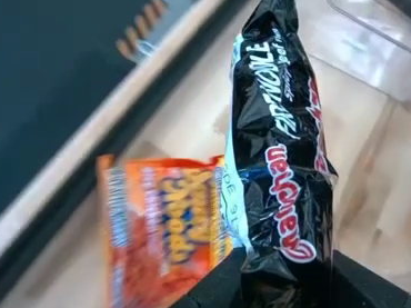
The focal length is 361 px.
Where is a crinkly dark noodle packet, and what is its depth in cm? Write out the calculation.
Location: (278, 209)
Edge pixels: (234, 199), (333, 197)
Size in the image = √((333 − 234)² + (199 − 197)²) = 99 px
True size ≈ 2.8 cm
Distance from the camera = focal length × true size / size in the image = 361 × 2.8 / 99 = 10.2 cm
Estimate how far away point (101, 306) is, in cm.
30.0
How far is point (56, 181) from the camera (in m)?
0.30
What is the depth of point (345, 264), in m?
0.09
